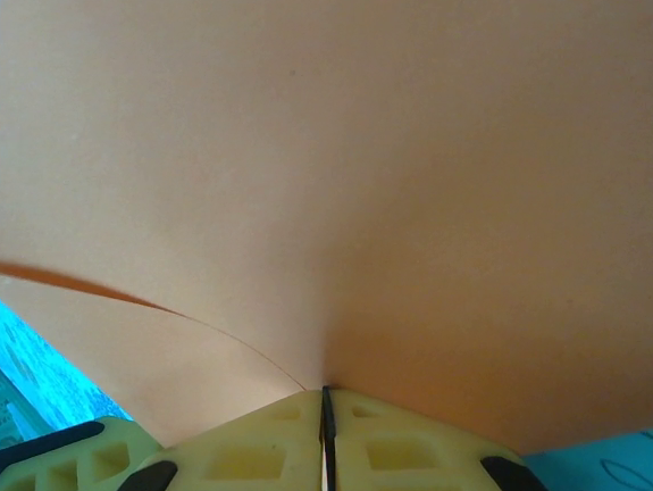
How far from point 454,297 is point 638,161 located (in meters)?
0.028

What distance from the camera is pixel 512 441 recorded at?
67 millimetres

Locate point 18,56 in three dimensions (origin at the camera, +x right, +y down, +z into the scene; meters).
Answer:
(-0.072, -0.044, 0.101)

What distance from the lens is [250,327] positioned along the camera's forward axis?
9.3cm

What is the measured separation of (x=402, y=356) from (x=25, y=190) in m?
0.108

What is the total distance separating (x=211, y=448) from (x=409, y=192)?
47mm

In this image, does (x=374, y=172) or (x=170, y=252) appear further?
(x=170, y=252)

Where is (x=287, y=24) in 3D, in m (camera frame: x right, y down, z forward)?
(-0.005, -0.031, 0.062)

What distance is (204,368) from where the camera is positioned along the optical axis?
107 mm

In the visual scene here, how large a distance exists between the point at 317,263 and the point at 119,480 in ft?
0.313

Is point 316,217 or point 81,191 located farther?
point 81,191

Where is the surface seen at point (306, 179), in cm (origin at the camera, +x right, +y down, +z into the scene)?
(-0.3, -1.1, 7.1)

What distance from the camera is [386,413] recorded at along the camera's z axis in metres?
0.077

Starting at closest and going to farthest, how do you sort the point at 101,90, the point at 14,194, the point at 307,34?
the point at 307,34 < the point at 101,90 < the point at 14,194

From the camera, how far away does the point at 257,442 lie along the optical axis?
7.0 cm

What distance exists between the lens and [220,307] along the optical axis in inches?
3.77

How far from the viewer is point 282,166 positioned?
7.3 cm

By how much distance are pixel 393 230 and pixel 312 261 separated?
18mm

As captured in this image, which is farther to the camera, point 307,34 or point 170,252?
point 170,252

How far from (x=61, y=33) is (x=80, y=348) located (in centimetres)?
8.8

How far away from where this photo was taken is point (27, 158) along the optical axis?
112 millimetres

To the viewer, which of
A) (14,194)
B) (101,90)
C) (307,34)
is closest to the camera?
(307,34)

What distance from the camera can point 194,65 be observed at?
0.075 meters
